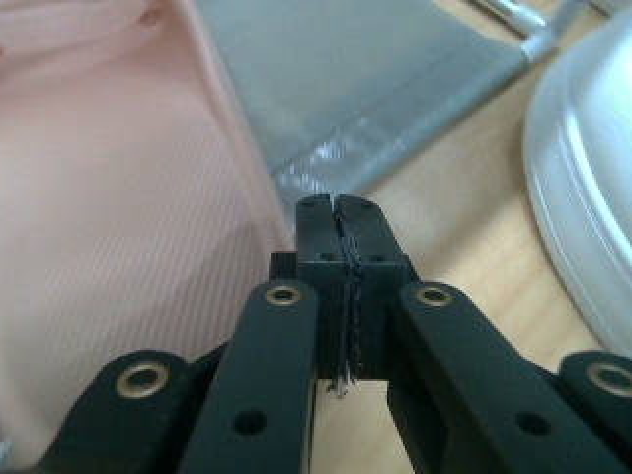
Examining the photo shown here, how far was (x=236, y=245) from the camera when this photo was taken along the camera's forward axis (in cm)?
15.3

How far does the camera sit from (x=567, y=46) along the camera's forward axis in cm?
22.3

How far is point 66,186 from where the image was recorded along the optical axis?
0.161 m

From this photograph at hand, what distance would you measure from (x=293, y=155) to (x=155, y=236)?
63 millimetres

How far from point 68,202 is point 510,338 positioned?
6.60 inches

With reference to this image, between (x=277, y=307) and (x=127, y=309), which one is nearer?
(x=277, y=307)

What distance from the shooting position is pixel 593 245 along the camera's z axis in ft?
0.475

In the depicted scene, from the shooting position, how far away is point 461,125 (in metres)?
0.192

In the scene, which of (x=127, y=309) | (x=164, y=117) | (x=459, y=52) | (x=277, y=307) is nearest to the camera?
(x=277, y=307)

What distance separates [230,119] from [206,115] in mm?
11

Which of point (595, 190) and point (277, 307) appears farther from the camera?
point (595, 190)

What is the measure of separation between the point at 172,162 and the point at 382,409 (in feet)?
0.392

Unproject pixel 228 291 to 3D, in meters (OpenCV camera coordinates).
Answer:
(-0.029, 0.018, 0.141)

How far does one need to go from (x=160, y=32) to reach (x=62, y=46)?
43 millimetres

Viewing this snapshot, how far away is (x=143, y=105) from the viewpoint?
181 millimetres

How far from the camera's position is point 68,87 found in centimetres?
18.1

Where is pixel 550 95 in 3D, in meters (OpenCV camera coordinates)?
(0.091, -0.055, 0.167)

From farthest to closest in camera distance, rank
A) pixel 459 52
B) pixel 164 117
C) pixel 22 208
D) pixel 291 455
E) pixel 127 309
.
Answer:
pixel 459 52 → pixel 164 117 → pixel 22 208 → pixel 127 309 → pixel 291 455

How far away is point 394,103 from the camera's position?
19.2 centimetres

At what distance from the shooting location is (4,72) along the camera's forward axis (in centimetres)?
18.0

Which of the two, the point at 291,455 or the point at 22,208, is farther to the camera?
the point at 22,208

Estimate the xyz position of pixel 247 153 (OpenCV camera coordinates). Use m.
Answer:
(-0.028, -0.034, 0.173)

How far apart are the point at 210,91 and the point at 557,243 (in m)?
0.151
